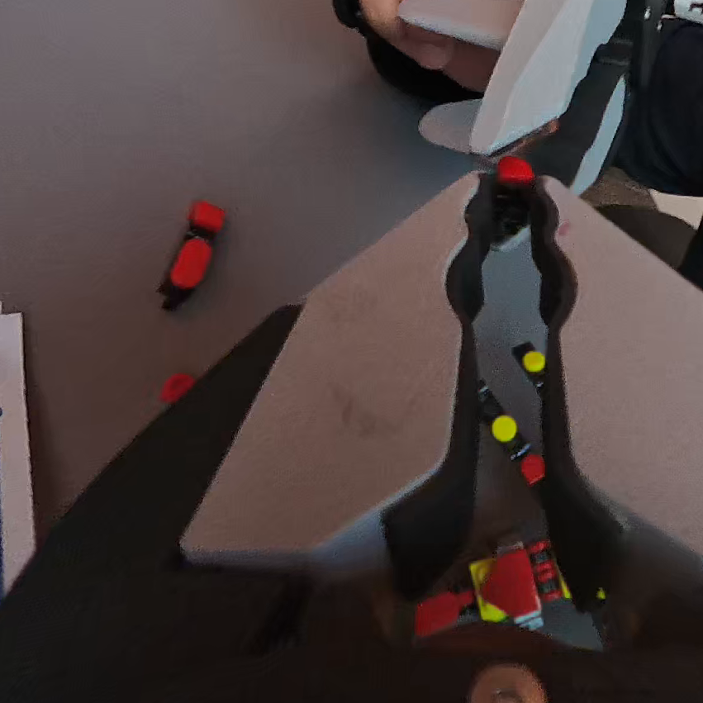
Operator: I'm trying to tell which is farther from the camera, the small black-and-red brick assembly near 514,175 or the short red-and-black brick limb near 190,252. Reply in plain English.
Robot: The short red-and-black brick limb is the farther one.
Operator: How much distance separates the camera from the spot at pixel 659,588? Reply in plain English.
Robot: 2.6 inches.
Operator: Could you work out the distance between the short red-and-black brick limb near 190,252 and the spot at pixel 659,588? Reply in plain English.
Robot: Just about 6.7 inches.
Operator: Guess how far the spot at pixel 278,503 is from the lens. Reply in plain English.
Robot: The camera is 3.0 inches from the spot at pixel 278,503.
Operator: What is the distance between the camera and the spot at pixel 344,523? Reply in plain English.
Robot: Maybe 2.8 inches.
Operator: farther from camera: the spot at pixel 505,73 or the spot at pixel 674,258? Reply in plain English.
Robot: The spot at pixel 674,258 is deeper.
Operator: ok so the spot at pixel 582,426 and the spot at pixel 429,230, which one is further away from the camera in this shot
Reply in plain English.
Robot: The spot at pixel 429,230 is the more distant one.
